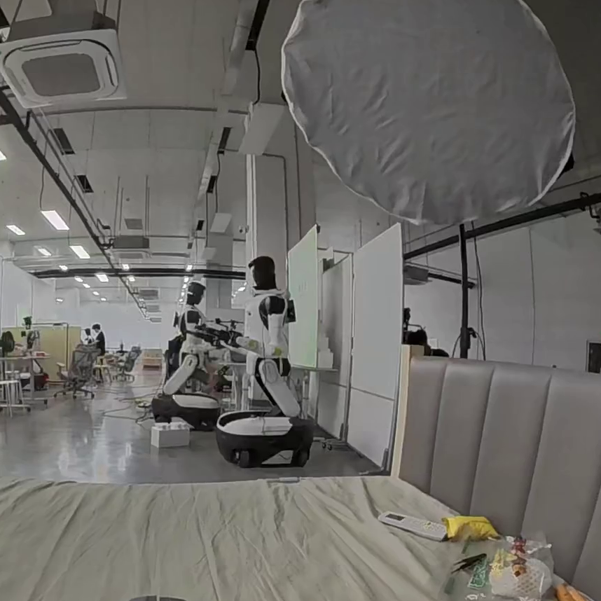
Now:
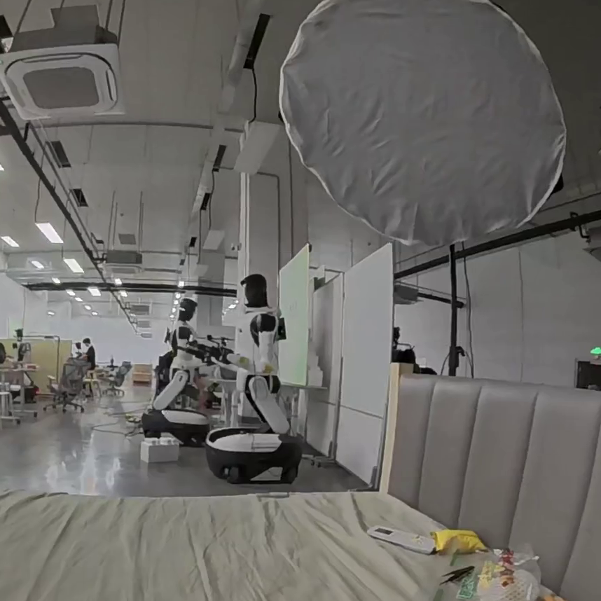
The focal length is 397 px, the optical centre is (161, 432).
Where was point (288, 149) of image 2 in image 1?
[293, 129]
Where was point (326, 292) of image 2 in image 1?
[335, 273]
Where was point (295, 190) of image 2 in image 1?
[301, 171]
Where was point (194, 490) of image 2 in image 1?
[204, 476]
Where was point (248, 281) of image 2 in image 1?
[256, 263]
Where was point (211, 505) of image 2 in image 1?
[219, 491]
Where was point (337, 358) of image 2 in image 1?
[348, 339]
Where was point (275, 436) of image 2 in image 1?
[286, 419]
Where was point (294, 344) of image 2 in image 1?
[304, 327]
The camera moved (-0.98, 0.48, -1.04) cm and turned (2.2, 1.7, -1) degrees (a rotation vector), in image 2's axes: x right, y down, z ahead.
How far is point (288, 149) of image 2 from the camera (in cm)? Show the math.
Match in image 1: (293, 129)
Lens distortion: too large to triangulate
Depth: about 541.5 cm
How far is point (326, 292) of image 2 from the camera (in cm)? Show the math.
Match in image 1: (335, 273)
Lens distortion: too large to triangulate
Depth: about 368.0 cm
